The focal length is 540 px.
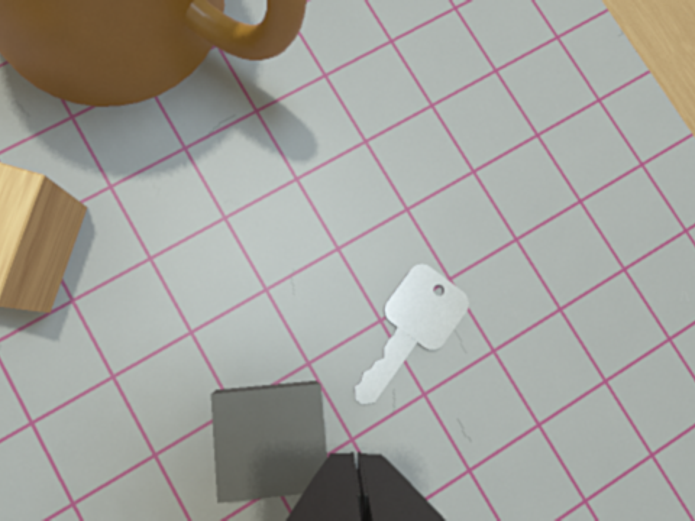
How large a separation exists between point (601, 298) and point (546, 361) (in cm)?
3.0

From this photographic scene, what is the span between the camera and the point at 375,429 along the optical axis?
17.9cm

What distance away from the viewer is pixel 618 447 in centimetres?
19.0

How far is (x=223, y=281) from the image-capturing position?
178 mm

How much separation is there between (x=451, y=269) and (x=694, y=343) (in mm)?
89

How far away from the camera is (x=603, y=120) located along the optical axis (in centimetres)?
20.7

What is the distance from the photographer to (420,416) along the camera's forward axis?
0.18 metres

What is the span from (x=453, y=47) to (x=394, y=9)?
2.6cm

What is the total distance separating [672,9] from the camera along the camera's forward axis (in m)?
1.05

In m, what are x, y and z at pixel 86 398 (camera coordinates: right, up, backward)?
(-0.083, -0.044, -0.166)

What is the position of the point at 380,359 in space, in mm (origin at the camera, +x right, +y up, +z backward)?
(11, -33, -180)

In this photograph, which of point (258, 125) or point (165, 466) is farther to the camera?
point (258, 125)

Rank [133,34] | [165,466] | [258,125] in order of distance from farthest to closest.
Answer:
[258,125] > [165,466] > [133,34]

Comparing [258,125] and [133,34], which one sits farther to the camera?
[258,125]

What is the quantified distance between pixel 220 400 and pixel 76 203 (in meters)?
0.08

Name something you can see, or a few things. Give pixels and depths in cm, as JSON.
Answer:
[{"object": "block", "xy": [267, 439], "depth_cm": 15.8}, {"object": "key", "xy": [413, 324], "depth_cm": 18.2}]

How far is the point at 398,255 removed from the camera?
0.19 meters

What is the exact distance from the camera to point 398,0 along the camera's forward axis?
0.665 ft
